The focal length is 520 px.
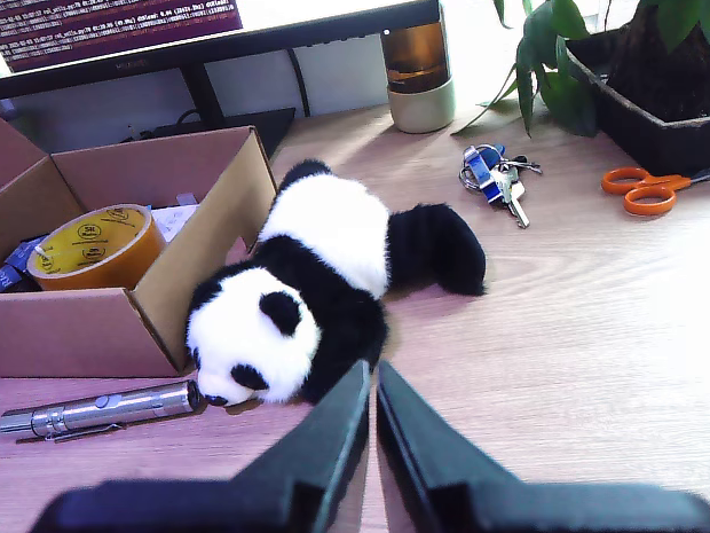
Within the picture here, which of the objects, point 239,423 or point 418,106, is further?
point 418,106

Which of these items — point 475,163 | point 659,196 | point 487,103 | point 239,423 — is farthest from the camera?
point 487,103

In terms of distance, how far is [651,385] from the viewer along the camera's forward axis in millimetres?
241

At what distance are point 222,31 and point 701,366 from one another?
0.420 meters

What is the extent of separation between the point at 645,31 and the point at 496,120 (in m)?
0.148

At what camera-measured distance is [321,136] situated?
0.556 meters

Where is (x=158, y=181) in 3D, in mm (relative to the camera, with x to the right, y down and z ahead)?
(-176, -76, 471)

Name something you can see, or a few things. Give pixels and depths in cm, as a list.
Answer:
- panda (317,294): 27.9 cm
- box (202,258): 33.6 cm
- tape (96,247): 40.4 cm

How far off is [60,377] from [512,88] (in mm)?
456

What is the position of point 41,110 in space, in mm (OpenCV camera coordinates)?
(-387, -193, 653)

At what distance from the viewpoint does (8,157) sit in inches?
19.13

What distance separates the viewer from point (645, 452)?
21.7cm

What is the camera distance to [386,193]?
17.09 inches

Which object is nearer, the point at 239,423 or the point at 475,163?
the point at 239,423

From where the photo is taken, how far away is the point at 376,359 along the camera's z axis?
0.278 m

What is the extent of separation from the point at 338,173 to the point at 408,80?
0.109 m

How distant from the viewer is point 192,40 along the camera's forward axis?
0.453m

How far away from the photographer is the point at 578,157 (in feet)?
1.358
